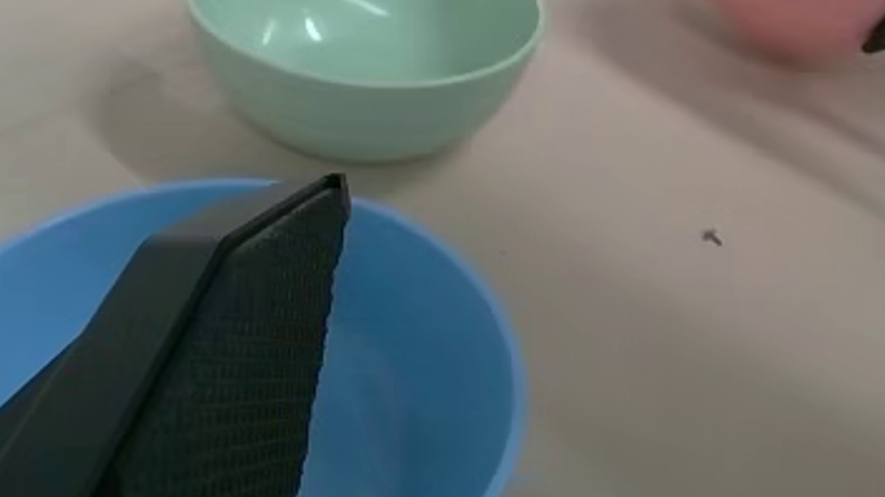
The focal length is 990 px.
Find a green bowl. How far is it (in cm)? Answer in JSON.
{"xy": [367, 38], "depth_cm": 41.4}
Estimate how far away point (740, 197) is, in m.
0.385
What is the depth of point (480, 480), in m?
0.204
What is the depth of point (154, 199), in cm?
25.1
